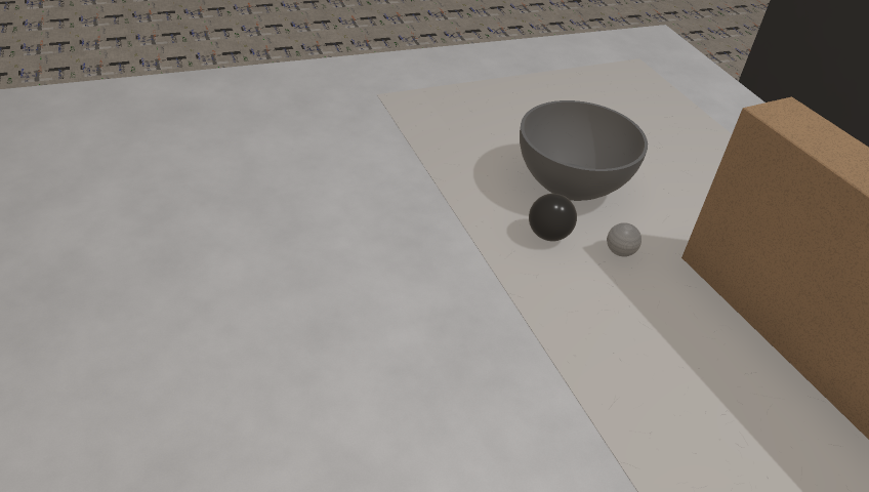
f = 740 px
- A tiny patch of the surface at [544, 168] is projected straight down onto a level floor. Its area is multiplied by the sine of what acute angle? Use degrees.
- around 11 degrees
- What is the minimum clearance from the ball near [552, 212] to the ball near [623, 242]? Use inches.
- around 1.2 inches
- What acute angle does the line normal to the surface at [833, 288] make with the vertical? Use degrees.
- around 90 degrees
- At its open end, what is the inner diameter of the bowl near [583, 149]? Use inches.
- around 4.5 inches
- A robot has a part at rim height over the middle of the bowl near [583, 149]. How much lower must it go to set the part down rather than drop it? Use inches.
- around 2.2 inches
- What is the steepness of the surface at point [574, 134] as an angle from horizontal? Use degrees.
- around 60 degrees
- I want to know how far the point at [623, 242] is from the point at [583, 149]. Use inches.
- around 5.9 inches
